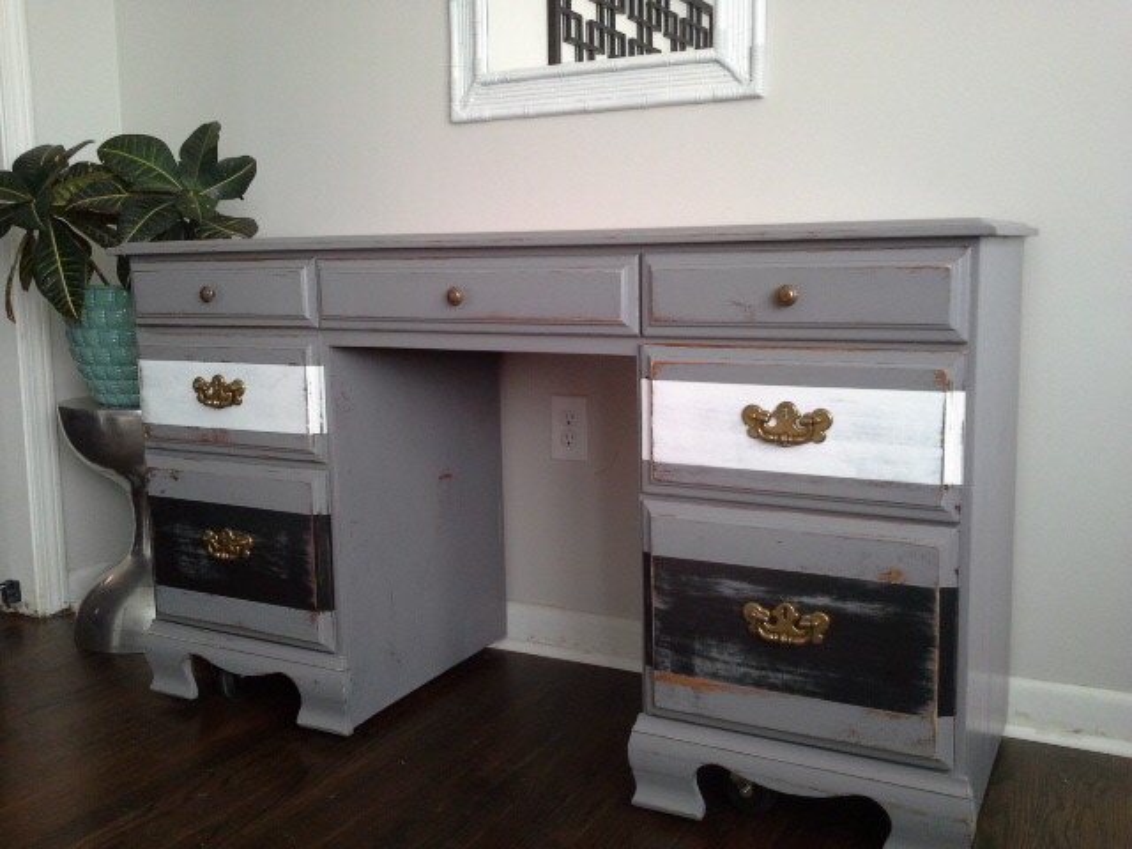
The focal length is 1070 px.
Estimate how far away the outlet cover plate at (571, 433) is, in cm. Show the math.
Endpoints: (569, 396), (569, 461)
Real span ≈ 12.4 cm
Span in pixels = 461 - 396 = 65 px
Distance from the camera = focal length * real span / span in pixels = 1070 * 12.4 / 65 = 204.1 cm
